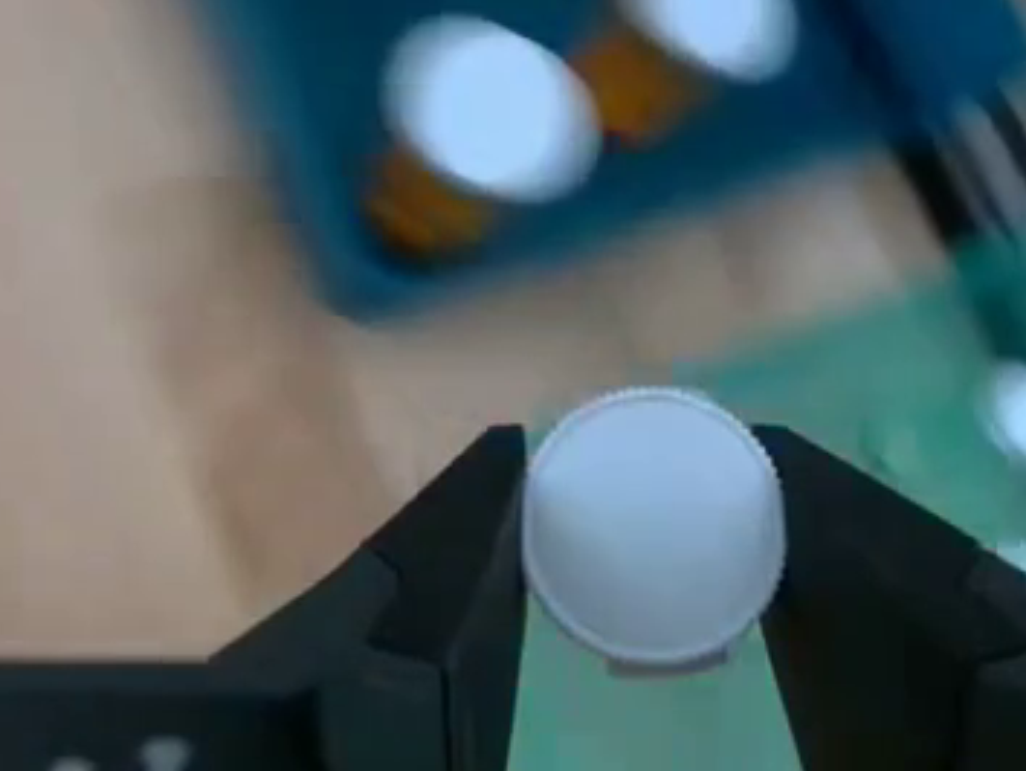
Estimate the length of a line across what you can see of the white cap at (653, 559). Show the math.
Actual span ≈ 2.6 cm
Edges: (653, 389), (653, 668)
Span in the image = 668 - 389 = 279 px
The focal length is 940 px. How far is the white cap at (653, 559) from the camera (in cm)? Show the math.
Depth = focal length * actual span / span in the image = 940 * 2.6 / 279 = 8.8 cm
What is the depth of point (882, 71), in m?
0.375
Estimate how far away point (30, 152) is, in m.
0.248
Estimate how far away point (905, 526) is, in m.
0.083
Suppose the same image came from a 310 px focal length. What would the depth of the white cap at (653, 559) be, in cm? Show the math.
Depth = focal length * actual span / span in the image = 310 * 2.6 / 279 = 2.9 cm
